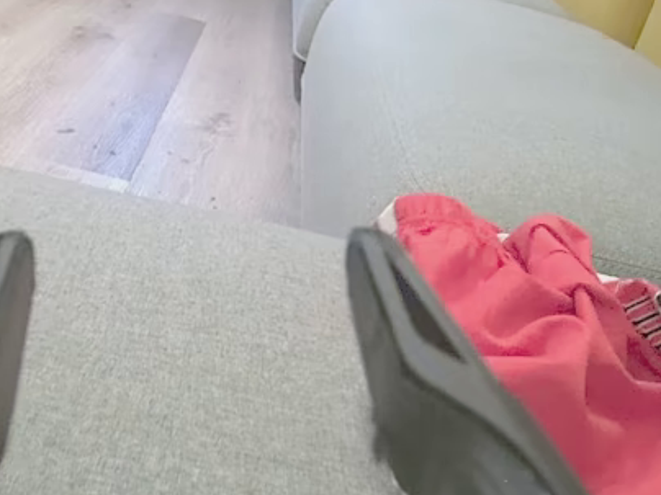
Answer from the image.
Q: what is distance of pixel 540,474 to the camera
Measure in mm. A rough figure will do.
A: 79
Q: Give the pixel coordinates of the shorts. If it isn't there, say "absent".
A: 656,420
